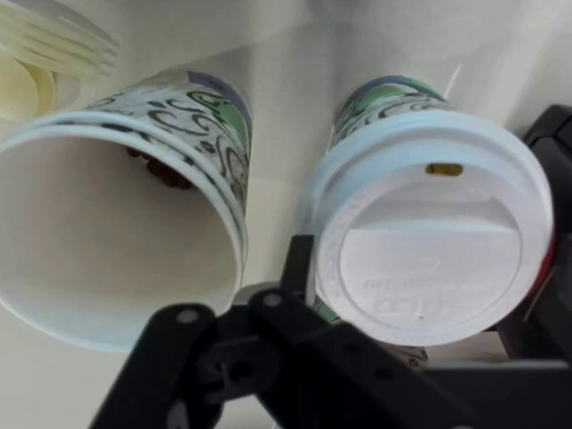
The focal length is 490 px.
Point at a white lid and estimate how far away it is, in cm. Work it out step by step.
Location: (432, 248)
Endpoints: (317, 165), (532, 286)
Size in the image = sqrt((532 - 317)^2 + (286 - 165)^2) = 247 px
Actual size: about 9.3 cm
Distance = focal length * actual size / size in the image = 490 * 9.3 / 247 = 18.4 cm
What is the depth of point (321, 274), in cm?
17.5
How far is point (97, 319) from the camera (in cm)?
18.3
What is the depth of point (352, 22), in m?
0.253
